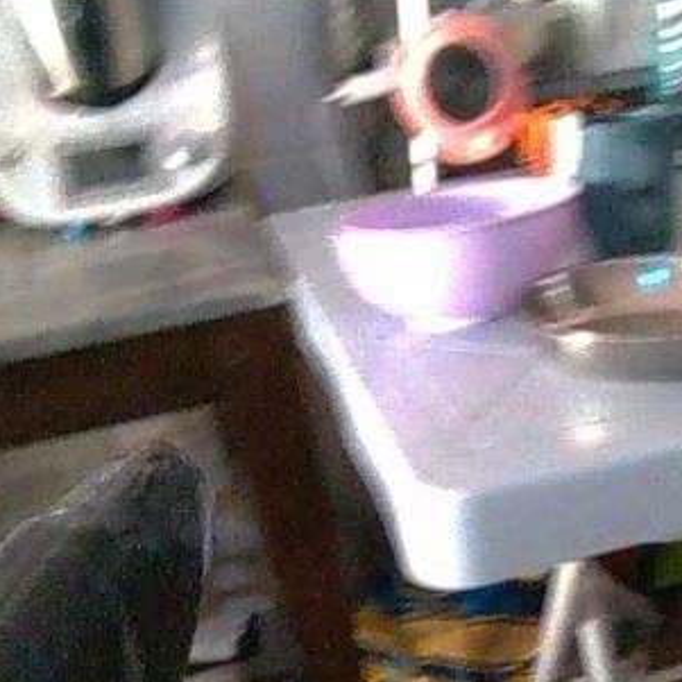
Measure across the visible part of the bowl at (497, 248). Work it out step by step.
True span ~ 13.5 cm
Endpoints: (348, 274), (585, 234)
Span in pixels = sqrt((585 - 348)**2 + (274 - 234)**2) = 240 px
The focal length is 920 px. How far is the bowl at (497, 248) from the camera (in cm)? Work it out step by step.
Distance = focal length * true span / span in pixels = 920 * 13.5 / 240 = 51.8 cm
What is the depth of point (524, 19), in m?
0.996
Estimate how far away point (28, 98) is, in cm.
100.7
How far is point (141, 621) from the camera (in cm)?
8.0
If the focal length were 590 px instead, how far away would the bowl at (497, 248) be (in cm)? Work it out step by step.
Distance = focal length * true span / span in pixels = 590 * 13.5 / 240 = 33.2 cm
